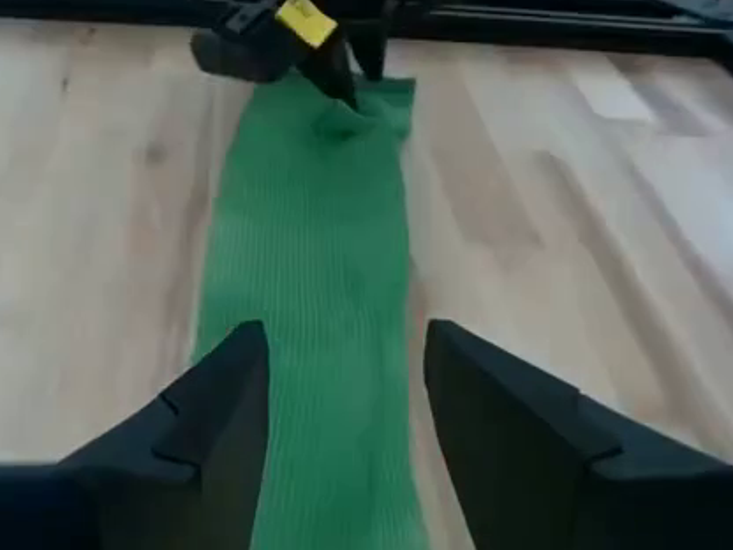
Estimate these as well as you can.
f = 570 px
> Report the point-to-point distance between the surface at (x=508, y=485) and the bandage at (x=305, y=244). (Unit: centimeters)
21.5 centimetres.
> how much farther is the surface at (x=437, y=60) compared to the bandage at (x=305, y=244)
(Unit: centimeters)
14.8 centimetres.
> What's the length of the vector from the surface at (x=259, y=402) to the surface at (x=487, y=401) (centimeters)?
3.5 centimetres.
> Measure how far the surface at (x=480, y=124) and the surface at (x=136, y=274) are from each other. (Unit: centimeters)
24.2 centimetres.
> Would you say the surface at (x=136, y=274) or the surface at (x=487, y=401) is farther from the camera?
The surface at (x=136, y=274).
